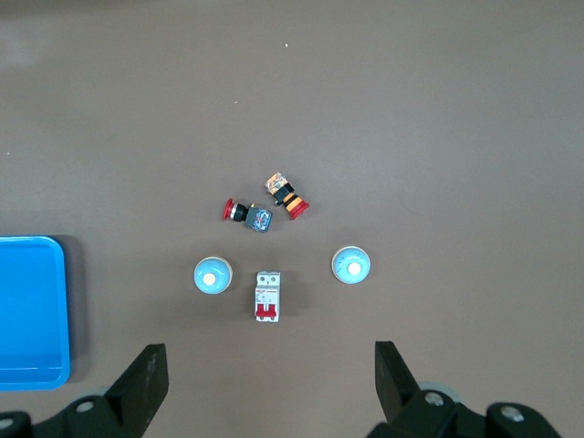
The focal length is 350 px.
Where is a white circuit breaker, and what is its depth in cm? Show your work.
Pixel: (268, 280)
Edge pixels: (267, 272), (267, 321)
Apparent size = 321 - 272 = 49 px
Physical size ≈ 7.8 cm
Distance from the camera = focal length · physical size / apparent size = 350 · 7.8 / 49 = 55.7 cm
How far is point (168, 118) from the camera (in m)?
0.598
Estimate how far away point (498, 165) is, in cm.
59.2
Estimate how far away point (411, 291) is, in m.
0.606
